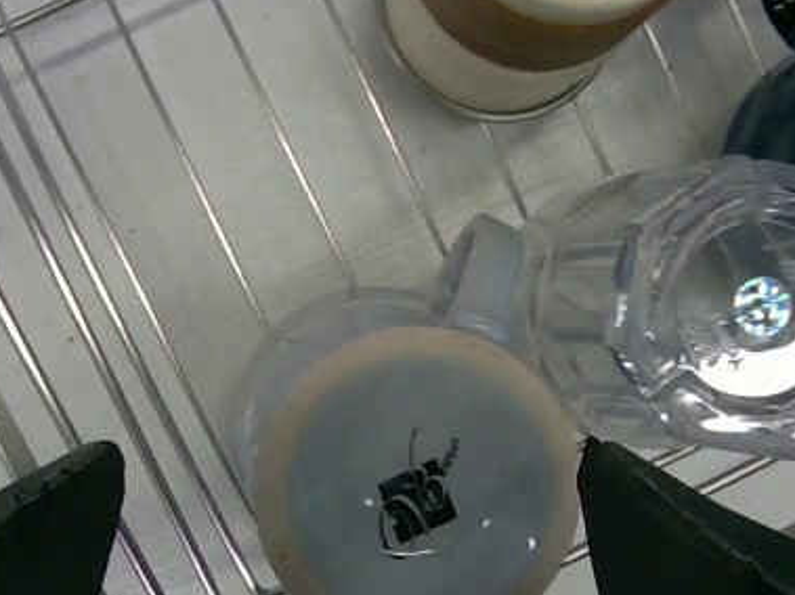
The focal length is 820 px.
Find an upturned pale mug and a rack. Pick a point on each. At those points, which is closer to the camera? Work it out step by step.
Upturned pale mug: pixel (418, 487), depth ≈ 16.2 cm
Rack: pixel (19, 172), depth ≈ 26.8 cm
Compare the depths: 16.2 < 26.8
Answer: upturned pale mug
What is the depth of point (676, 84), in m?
0.28
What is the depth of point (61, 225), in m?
0.27
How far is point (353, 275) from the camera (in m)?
0.28
